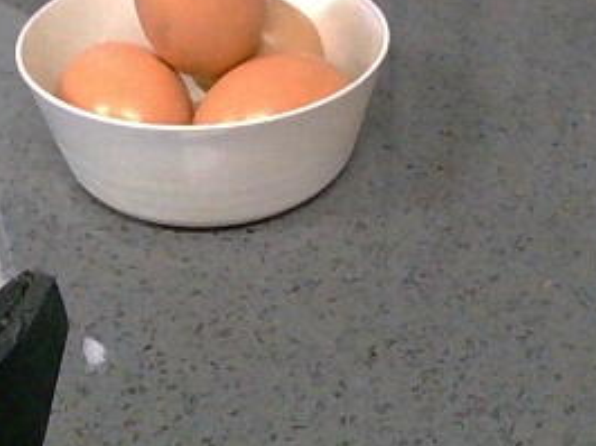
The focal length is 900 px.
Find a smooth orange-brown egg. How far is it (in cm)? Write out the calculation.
Position in the image: (115, 79)
Opposite edges: (59, 82), (182, 82)
Size in pixels = 182 - 59 = 123 px
Real size: about 3.8 cm
Distance = focal length * real size / size in pixels = 900 * 3.8 / 123 = 27.8 cm
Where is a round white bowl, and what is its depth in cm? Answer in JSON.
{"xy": [164, 173], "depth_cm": 25.4}
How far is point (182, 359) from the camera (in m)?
0.233
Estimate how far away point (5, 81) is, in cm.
35.4
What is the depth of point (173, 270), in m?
0.262
